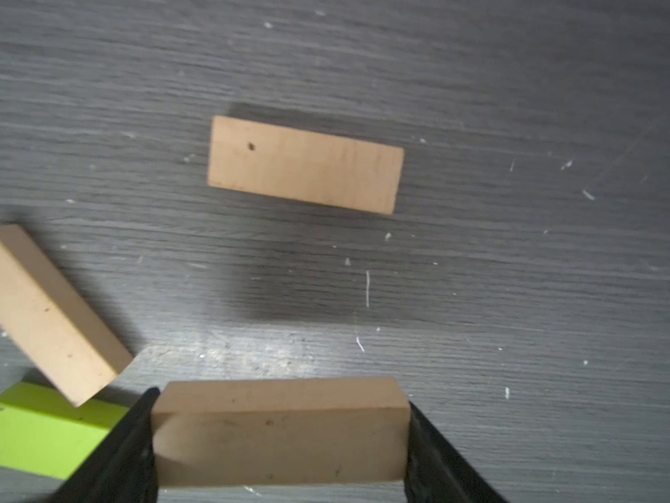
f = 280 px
> What's the z-distance of the spot at pixel (419, 228) from the camera?
The camera is separated from the spot at pixel (419, 228) by 0.136 metres.
> How far off is the spot at pixel (123, 179) from whoever took this picture?
The spot at pixel (123, 179) sits 0.109 metres from the camera.
> Checking: how far is the spot at pixel (511, 227) from my camera right now?
The spot at pixel (511, 227) lies at roughly 0.144 metres from the camera.
> Is the spot at pixel (18, 455) at a shallower depth than the spot at pixel (154, 464)?
No
> What's the camera depth reading for the spot at pixel (44, 396)?
The range from the camera to the spot at pixel (44, 396) is 0.113 metres.
